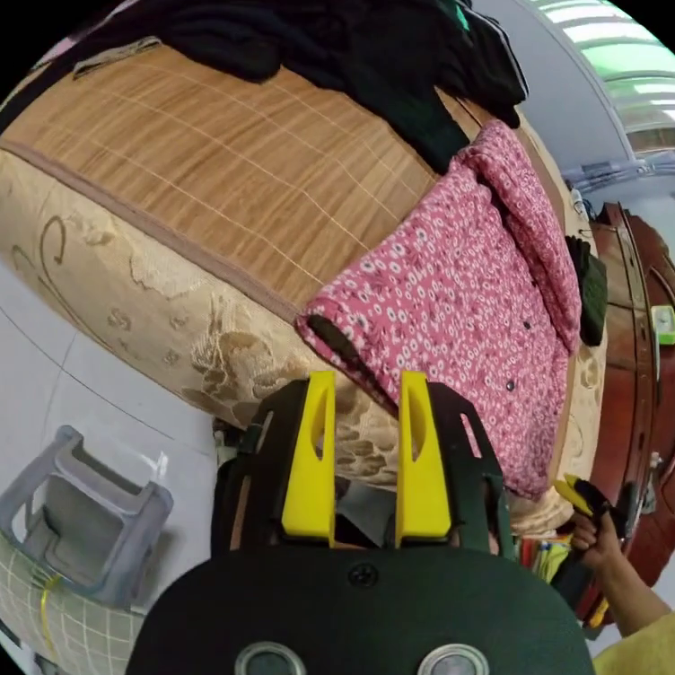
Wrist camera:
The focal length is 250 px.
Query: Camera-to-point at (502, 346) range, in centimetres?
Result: 48.8 cm
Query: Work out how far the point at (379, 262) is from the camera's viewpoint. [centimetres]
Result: 33.1 cm
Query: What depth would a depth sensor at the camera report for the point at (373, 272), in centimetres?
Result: 31.7 cm
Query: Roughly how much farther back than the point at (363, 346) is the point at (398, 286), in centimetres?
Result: 5.0 cm
